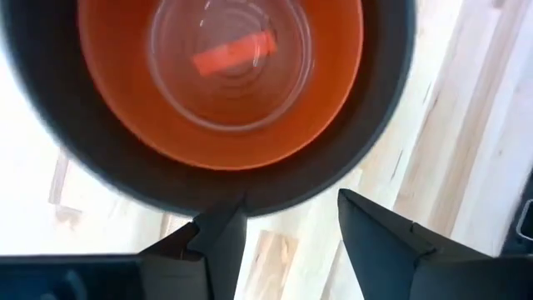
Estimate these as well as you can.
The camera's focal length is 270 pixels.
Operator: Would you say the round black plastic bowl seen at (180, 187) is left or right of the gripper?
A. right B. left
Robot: B. left
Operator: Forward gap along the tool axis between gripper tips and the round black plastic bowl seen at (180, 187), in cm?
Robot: 0.7 cm.
